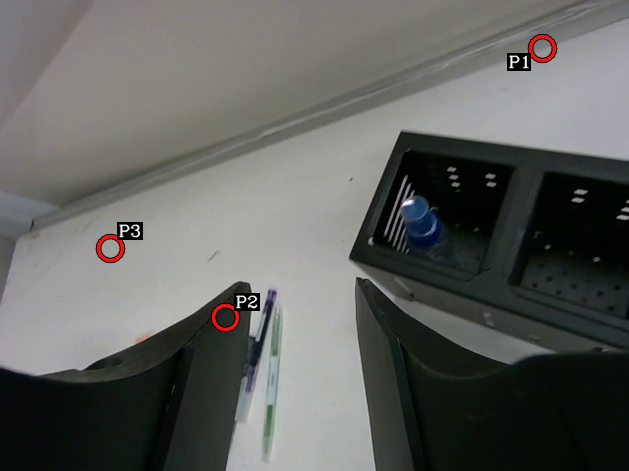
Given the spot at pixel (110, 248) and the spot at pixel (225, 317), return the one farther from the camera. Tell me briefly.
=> The spot at pixel (110, 248), by depth.
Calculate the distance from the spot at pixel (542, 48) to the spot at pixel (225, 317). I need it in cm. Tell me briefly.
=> That's roughly 46.0 centimeters.
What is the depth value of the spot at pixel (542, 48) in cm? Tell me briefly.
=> That's 40.9 centimeters.
